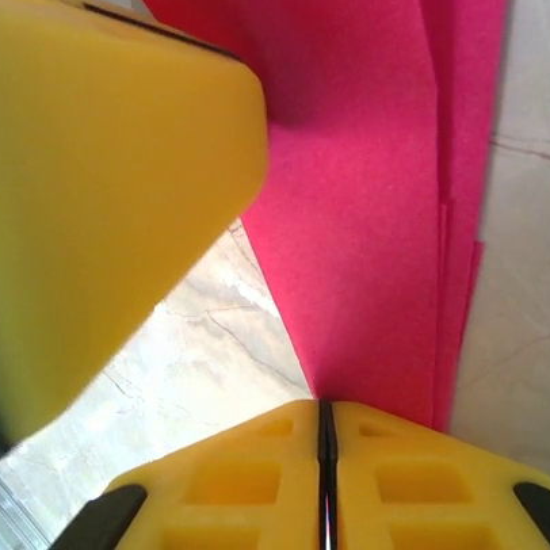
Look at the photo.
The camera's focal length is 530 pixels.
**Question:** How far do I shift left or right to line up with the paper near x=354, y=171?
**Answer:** right 0.003 m

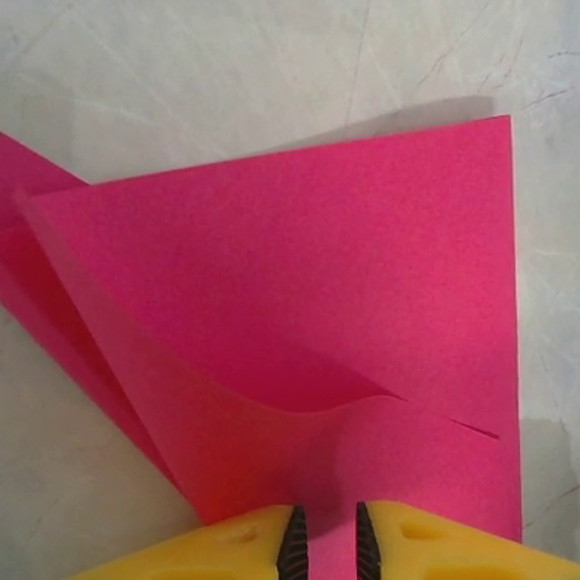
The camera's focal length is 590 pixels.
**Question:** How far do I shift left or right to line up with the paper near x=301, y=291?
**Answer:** left 0.004 m

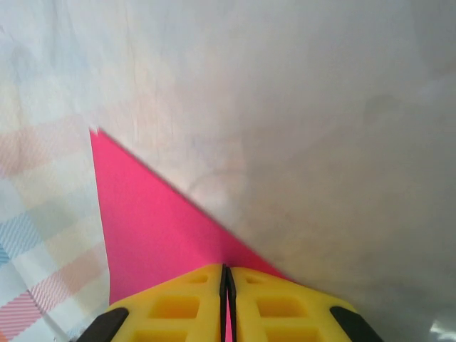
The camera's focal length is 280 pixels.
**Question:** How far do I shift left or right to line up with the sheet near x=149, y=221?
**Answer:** left 0.031 m

